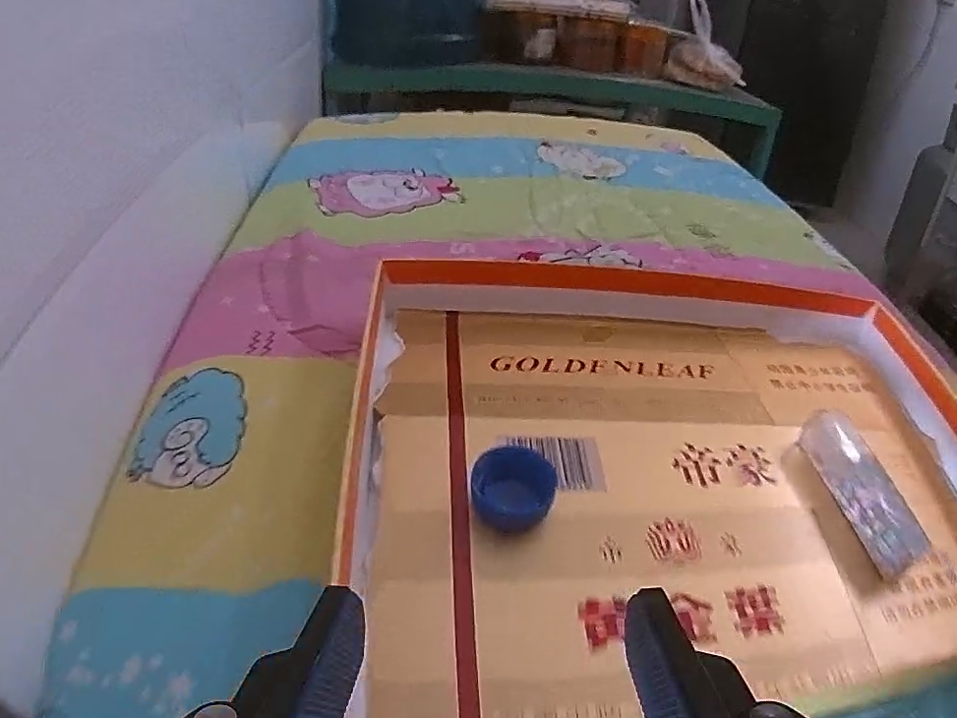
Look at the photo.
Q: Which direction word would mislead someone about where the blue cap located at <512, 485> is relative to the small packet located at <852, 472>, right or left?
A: right
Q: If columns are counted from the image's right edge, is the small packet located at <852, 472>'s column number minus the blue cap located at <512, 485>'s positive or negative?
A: negative
